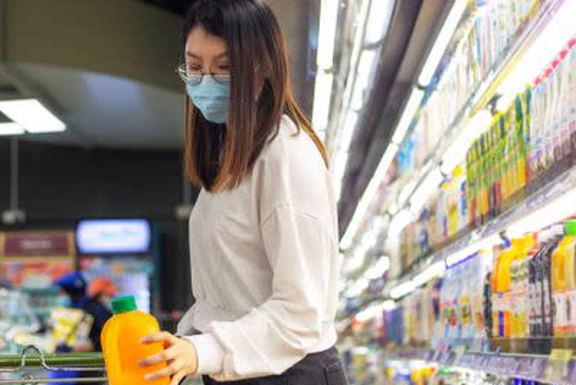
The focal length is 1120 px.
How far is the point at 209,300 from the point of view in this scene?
1944 millimetres

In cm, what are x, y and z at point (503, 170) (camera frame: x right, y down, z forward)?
(59, -6, 311)

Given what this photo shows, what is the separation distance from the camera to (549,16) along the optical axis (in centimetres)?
240

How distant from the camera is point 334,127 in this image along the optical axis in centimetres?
549

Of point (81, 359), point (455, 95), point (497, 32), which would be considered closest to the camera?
point (81, 359)

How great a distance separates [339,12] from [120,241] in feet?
32.9

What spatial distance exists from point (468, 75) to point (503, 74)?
2.90 feet

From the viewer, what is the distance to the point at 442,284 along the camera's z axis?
4.53 meters

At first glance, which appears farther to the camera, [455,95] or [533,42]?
[455,95]

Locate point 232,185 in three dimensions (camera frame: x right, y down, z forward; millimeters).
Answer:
(-93, -12, 1883)

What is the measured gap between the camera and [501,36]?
316 cm

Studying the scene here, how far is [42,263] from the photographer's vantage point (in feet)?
43.4

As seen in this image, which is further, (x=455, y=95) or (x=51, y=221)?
(x=51, y=221)

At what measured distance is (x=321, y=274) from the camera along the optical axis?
1.82 meters

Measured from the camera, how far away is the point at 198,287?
1990mm

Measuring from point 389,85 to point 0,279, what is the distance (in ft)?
17.4

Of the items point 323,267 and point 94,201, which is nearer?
point 323,267

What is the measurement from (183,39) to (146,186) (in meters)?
12.1

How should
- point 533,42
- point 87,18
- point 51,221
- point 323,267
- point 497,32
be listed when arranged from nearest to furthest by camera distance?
point 323,267 → point 533,42 → point 497,32 → point 87,18 → point 51,221

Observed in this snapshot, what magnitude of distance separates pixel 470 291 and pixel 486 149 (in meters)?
0.61

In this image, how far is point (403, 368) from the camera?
6.19 meters

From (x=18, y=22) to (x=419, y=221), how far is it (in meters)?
5.43

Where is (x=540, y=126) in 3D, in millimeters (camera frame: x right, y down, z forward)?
(597, -157, 2694)
